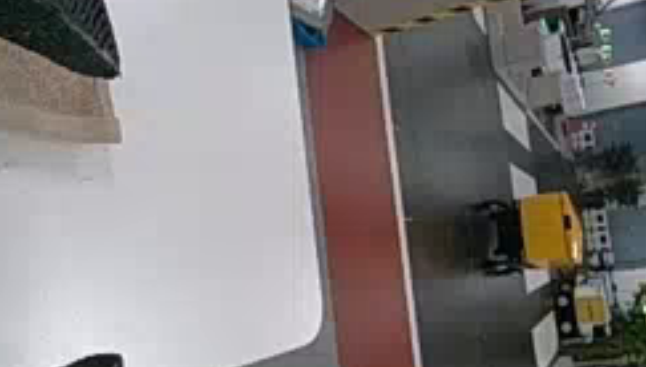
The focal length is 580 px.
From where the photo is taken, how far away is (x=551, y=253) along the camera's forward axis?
14.354 ft

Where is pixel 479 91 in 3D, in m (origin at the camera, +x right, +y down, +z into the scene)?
(1.544, -0.896, 5.651)

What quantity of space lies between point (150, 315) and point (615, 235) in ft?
47.833

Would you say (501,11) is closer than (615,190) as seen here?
Yes

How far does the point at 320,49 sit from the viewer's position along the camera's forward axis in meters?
2.548

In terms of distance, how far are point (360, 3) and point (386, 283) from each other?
1.325 meters

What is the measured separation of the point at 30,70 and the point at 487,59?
6.449 metres

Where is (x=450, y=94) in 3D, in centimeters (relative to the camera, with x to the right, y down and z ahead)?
(100.4, -69.4, 452.3)

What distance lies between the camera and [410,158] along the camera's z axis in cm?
341.6

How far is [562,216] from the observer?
4368mm

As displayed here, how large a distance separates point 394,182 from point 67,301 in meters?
2.828

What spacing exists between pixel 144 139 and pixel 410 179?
3.026 metres

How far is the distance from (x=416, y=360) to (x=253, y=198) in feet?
8.740

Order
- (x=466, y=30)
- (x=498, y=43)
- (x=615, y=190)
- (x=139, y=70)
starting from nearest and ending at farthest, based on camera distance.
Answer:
(x=139, y=70) → (x=466, y=30) → (x=498, y=43) → (x=615, y=190)

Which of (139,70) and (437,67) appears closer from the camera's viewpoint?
(139,70)

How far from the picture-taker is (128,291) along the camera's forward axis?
36.1 cm

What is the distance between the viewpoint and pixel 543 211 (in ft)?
14.569

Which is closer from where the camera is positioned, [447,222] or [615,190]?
[447,222]

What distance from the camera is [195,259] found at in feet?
1.379

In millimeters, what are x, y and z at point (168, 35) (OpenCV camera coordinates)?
(-114, -109, 439)

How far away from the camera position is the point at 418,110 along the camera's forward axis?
371.9cm

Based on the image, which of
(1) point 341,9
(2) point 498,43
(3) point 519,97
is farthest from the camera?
(3) point 519,97

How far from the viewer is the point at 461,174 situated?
4418 mm
